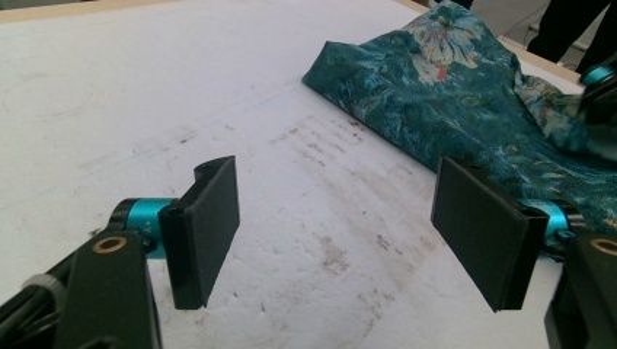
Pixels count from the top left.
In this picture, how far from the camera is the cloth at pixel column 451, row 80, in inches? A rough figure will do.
12 inches

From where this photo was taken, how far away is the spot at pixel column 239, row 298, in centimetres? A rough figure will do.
14 centimetres

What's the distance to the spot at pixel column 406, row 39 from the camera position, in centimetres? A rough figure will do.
31 centimetres

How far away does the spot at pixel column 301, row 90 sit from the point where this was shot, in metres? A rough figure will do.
0.27 metres

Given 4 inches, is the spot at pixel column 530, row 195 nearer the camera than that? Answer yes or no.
No

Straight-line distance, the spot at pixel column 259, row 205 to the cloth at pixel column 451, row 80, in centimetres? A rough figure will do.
24 centimetres

